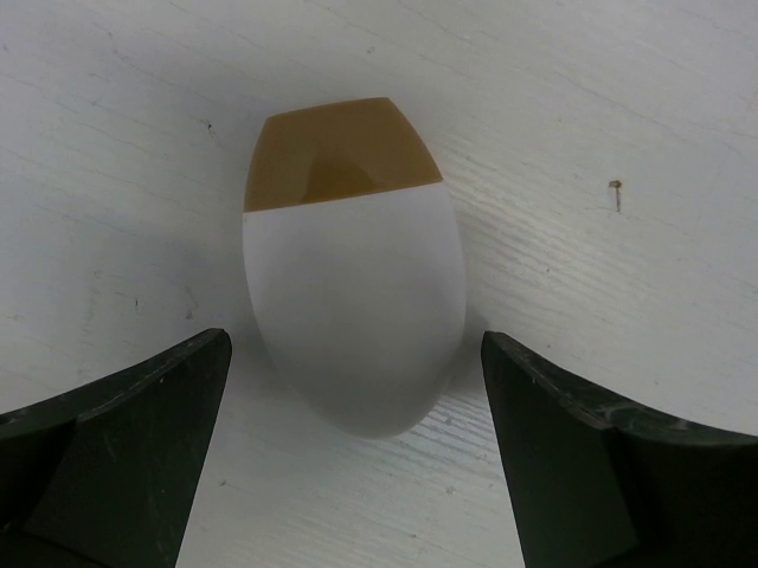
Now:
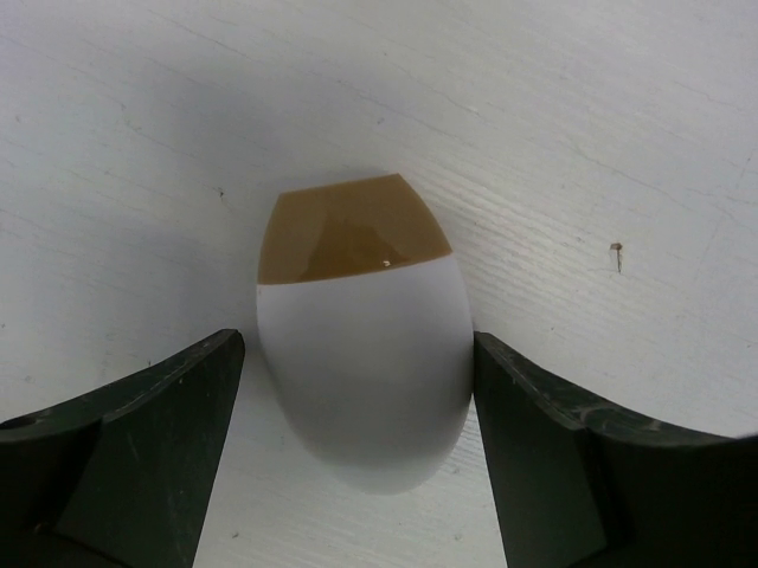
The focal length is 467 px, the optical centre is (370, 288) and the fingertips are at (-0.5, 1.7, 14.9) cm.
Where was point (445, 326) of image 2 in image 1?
[437, 253]
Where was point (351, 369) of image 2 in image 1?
[338, 298]
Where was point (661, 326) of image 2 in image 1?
[662, 269]
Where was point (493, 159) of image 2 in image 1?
[486, 90]
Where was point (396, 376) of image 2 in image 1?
[383, 306]
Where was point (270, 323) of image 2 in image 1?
[255, 252]
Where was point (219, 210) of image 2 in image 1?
[208, 143]
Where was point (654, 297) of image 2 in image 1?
[655, 238]
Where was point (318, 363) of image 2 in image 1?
[304, 292]
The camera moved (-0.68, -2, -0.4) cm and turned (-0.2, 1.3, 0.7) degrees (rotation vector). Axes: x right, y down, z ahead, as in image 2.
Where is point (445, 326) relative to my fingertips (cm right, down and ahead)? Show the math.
Match in image 1: (437, 253)
Lens distortion: small
Without the rotation = (437, 253) rotated by (0.2, -1.3, -0.7) degrees = (426, 251)
Parallax in y = 251 - 326 = -75 px
Pixels from centre = 251 - 288 = -37 px
Depth = (focal length * move down - pixels from centre * move ahead) / parallax = (467 * (-2) - (-37) * (-0.4)) / (-75) = (-934 - 14.8) / (-75) = -948.8 / (-75) = 12.7 cm
Right of the camera = (x - centre x) * depth / focal length = (445 - 370) * 12.7 / 467 = 2.0 cm
Down from the camera = (y - centre y) * depth / focal length = (326 - 288) * 12.7 / 467 = 1.0 cm
From the fingertips = (right, down, depth) - fingertips = (2.0, 1.0, 12.7) - (-0.5, 1.7, 14.9) = (2.5, -0.7, -2.2) cm
Between the fingers? no
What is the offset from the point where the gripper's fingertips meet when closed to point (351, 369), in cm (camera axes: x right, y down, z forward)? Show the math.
Match in image 1: (338, 298)
Lens distortion: small
Without the rotation = (338, 298) rotated by (0.2, -1.3, -0.7) degrees = (327, 297)
Parallax in y = 297 - 369 = -72 px
Pixels from centre = 297 - 288 = 9 px
Depth = (focal length * move down - pixels from centre * move ahead) / parallax = (467 * (-2) - 9 * (-0.4)) / (-72) = (-934 - (-3.6)) / (-72) = -930.4 / (-72) = 12.9 cm
Right of the camera = (x - centre x) * depth / focal length = (351 - 370) * 12.9 / 467 = -0.5 cm
Down from the camera = (y - centre y) * depth / focal length = (369 - 288) * 12.9 / 467 = 2.2 cm
From the fingertips = (right, down, depth) - fingertips = (-0.5, 2.2, 12.9) - (-0.5, 1.7, 14.9) = (0.0, 0.5, -2.0) cm
Between the fingers? maybe
